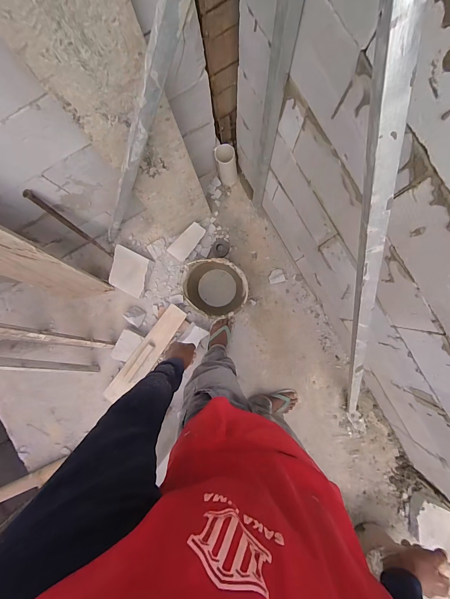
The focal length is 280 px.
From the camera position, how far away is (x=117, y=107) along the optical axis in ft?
2.296

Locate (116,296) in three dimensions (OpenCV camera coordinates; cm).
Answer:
(-54.9, -1.3, 141.2)

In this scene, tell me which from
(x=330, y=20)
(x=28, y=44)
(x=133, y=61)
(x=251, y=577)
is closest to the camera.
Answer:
(x=251, y=577)

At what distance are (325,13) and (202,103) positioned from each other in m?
0.561

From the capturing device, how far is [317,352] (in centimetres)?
138.2

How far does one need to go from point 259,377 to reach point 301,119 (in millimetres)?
1099

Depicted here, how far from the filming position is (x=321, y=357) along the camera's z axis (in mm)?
1379

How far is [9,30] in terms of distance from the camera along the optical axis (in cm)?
47.8

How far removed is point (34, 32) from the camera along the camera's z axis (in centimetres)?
49.6

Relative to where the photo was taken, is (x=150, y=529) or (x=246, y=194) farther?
(x=246, y=194)

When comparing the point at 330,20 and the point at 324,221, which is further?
the point at 324,221

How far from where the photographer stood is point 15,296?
1.430 meters

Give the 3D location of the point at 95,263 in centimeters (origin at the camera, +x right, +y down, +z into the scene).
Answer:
(-65.9, -18.3, 142.6)

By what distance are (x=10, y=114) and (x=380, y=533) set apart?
2.066 m

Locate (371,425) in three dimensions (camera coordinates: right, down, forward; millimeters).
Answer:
(687, 593, 1314)

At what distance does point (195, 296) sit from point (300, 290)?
1.728 ft

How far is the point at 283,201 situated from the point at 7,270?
3.428 ft

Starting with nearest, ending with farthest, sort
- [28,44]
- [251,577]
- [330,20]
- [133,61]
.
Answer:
[251,577] → [330,20] → [28,44] → [133,61]

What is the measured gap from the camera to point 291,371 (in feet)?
4.588

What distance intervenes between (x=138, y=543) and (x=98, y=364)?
4.541ft

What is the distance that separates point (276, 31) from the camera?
0.531 m

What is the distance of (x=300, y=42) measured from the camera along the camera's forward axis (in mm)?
547

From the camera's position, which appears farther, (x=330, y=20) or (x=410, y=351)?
(x=410, y=351)
